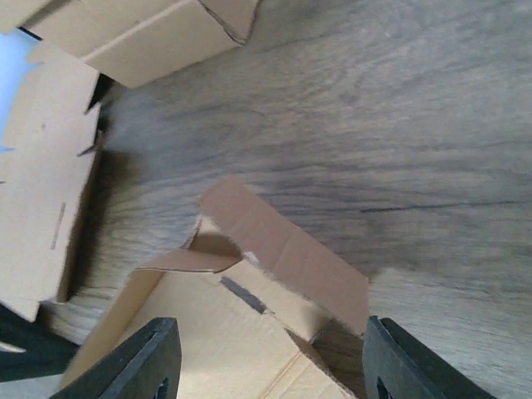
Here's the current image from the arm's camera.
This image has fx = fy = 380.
Query: Are my finger tips less than 3 inches off from the box seen at (255,379)? (yes/no)
Result: no
